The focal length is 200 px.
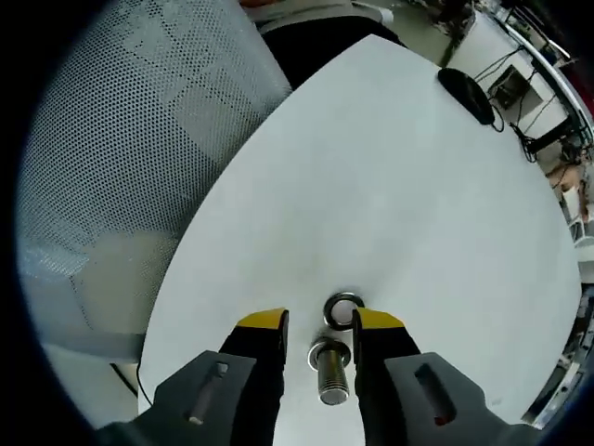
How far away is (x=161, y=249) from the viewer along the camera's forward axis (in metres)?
0.189

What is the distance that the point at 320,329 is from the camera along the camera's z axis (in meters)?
0.156

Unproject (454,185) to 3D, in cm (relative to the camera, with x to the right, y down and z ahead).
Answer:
(15.7, -4.1, 17.1)

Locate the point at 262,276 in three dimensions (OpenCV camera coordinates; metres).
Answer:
(-0.043, 0.047, 0.165)

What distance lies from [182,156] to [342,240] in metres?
0.180

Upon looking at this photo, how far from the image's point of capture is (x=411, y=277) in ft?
0.525

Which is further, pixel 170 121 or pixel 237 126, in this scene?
pixel 237 126

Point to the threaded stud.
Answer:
[332,370]

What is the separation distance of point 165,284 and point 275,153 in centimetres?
18.5

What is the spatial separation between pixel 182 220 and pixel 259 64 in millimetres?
197

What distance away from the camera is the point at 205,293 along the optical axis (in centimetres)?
16.3

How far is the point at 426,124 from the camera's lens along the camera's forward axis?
183mm

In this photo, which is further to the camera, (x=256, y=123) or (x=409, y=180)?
(x=256, y=123)

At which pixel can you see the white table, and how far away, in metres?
(417, 186), 0.172 metres

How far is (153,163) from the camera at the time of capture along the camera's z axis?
0.464ft

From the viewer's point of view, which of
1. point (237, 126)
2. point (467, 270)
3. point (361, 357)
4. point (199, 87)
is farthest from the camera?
point (237, 126)

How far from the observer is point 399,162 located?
0.176 metres

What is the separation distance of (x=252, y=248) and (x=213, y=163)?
0.370 ft

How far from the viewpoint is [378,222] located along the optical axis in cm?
16.8

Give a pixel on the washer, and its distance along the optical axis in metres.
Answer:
[342, 310], 0.158 metres
